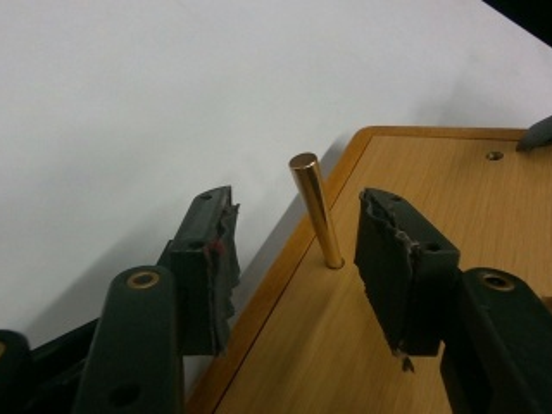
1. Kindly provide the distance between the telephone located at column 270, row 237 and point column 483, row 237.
No telephone in view, so I can't say.
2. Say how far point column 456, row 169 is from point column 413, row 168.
It's about 1.7 centimetres.
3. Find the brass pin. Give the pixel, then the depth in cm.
column 314, row 207, 10.3 centimetres
